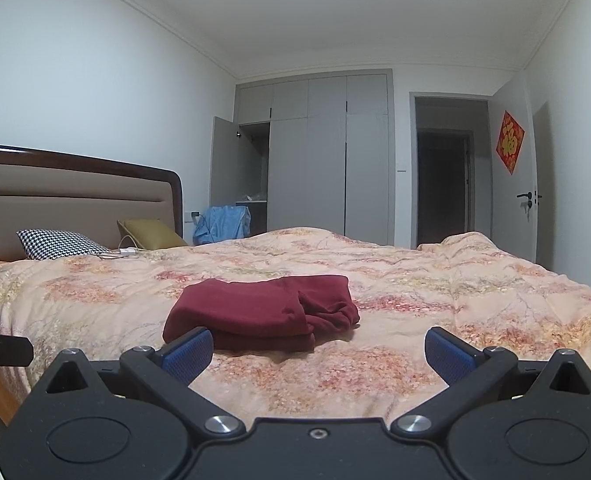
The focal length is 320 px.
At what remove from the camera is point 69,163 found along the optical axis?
1539 millimetres

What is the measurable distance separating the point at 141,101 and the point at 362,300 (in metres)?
2.454

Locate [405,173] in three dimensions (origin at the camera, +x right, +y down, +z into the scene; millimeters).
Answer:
(1062, -652, 3033)

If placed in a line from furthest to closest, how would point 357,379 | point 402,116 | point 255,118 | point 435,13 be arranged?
1. point 255,118
2. point 402,116
3. point 435,13
4. point 357,379

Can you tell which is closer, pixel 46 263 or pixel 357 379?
pixel 357 379

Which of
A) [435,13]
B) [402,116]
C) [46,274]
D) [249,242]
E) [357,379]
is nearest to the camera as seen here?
[357,379]

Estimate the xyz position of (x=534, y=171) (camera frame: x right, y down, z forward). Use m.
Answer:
(1.754, -0.523, 1.928)

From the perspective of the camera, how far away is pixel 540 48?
1.963 meters

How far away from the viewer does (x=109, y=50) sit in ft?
6.025

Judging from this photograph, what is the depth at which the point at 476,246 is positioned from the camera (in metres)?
1.270

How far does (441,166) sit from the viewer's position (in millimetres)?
4152

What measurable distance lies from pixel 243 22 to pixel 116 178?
1959 millimetres

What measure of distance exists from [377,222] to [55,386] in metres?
3.189

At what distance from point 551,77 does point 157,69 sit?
11.037 ft

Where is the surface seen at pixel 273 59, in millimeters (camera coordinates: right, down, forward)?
(-278, -2035, 3327)

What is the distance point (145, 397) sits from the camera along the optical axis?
70 mm

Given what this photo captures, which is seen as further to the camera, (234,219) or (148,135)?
(234,219)

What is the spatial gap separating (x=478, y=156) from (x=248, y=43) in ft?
10.213

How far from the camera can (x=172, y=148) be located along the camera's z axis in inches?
105.61

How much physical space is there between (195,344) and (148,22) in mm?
3011

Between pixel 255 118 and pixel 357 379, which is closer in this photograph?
pixel 357 379

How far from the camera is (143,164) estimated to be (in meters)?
2.367

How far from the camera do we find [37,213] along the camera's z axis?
131.7 centimetres
